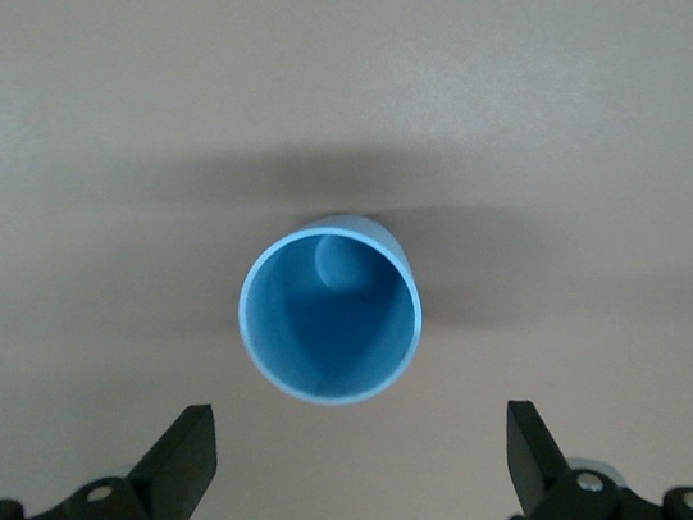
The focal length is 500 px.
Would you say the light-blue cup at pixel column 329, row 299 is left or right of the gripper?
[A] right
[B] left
[B]
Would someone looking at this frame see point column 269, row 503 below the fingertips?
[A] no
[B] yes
[B]
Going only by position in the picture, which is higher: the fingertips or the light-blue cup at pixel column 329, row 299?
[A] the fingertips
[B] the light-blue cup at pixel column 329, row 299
[B]
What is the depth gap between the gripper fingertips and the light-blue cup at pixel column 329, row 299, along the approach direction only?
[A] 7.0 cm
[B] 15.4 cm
[B]
